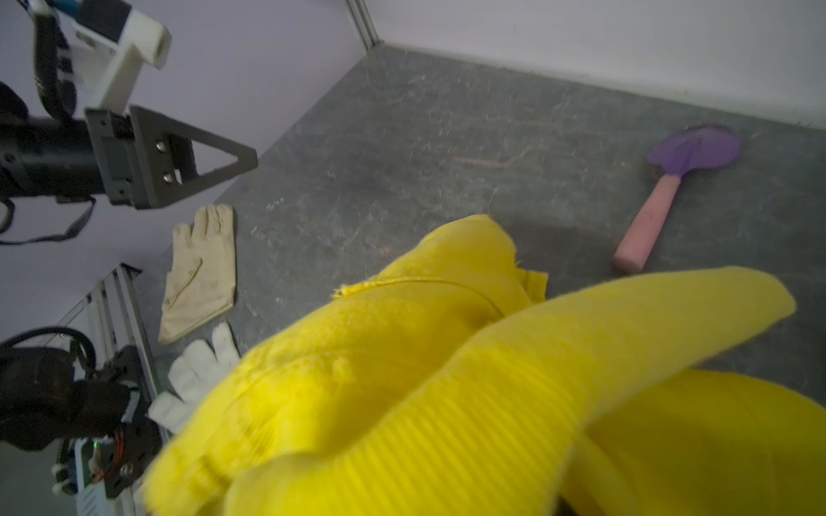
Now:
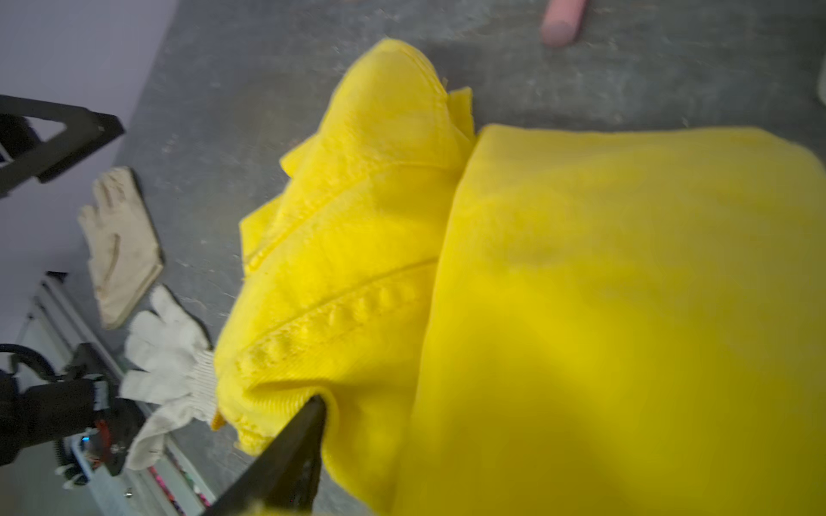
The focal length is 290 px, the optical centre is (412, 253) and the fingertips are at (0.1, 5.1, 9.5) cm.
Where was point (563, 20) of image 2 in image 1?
[632, 259]
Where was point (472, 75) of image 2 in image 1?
[549, 262]
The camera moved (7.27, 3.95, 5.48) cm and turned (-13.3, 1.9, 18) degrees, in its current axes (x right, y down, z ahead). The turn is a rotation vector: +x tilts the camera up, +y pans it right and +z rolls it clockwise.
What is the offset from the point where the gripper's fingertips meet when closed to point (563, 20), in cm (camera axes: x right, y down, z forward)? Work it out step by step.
In image 1: (632, 259)
Lens distortion: small, but non-square pixels can throw off triangulation
Estimated depth ≈ 21.6 cm
Right of the camera ≈ 11.3 cm
Down from the camera ≈ -16.2 cm
Offset = (right, down, depth) - fingertips = (11.3, -16.2, 21.6) - (0.1, 5.1, 9.5) = (11.2, -21.3, 12.1) cm
Would closing now pinch that exact spot? no
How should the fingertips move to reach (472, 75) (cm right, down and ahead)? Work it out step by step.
In image 1: (549, 262)
Lens distortion: small, but non-square pixels can throw off triangulation
Estimated depth ≈ 26.0 cm
Right of the camera ≈ 5.3 cm
Down from the camera ≈ -14.9 cm
Offset = (right, down, depth) - fingertips = (5.3, -14.9, 26.0) - (0.1, 5.1, 9.5) = (5.2, -20.0, 16.5) cm
Would closing now pinch that exact spot? no
